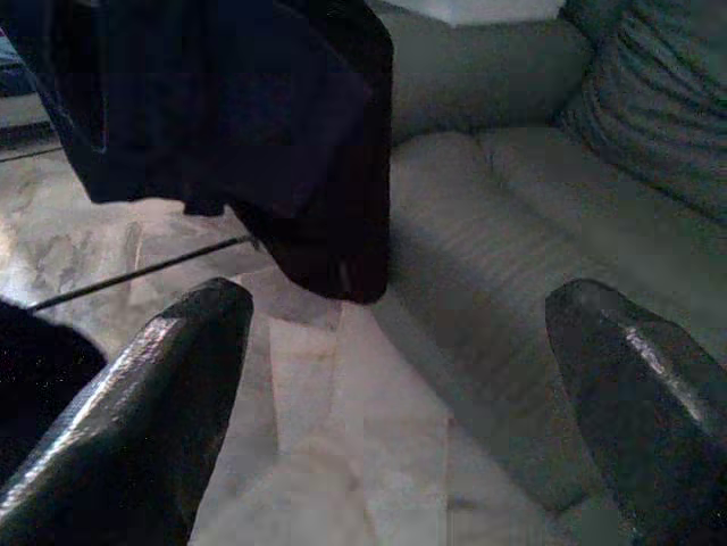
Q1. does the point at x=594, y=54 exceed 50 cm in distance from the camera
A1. yes

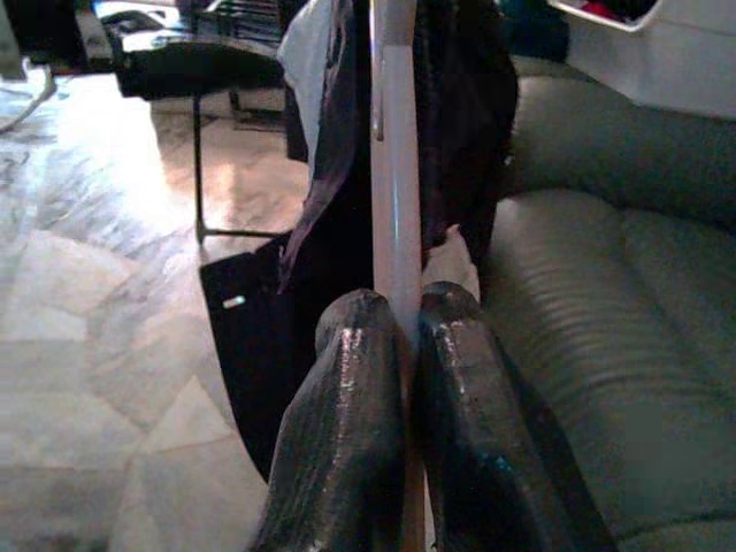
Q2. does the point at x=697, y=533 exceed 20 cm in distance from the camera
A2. yes

